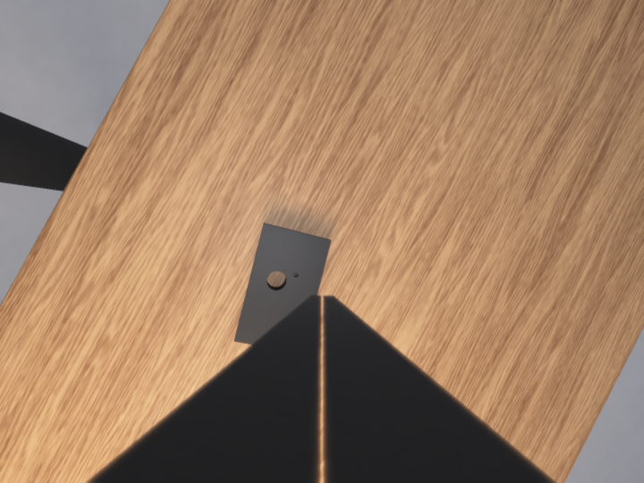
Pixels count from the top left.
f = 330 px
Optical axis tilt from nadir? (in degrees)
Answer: About 10 deg.
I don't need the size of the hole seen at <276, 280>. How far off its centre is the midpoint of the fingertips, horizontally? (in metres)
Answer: About 0.041 meters.
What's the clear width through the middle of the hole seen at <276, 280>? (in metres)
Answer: About 0.021 meters.
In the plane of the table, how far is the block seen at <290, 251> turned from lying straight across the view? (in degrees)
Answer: About 75 deg.
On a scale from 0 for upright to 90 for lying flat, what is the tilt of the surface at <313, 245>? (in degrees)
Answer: About 90 deg.
